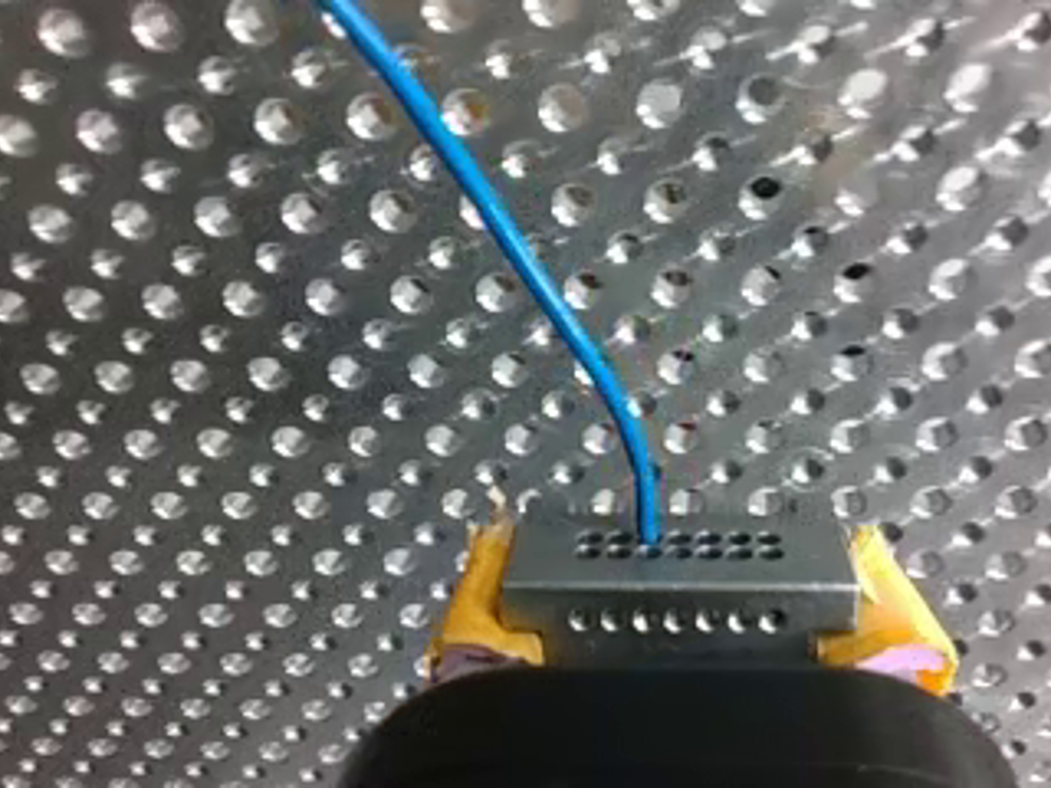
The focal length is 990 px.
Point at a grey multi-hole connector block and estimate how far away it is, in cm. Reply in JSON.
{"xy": [724, 595], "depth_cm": 11.2}
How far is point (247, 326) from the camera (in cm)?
23.4
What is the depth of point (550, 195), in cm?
21.0
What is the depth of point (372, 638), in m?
0.289
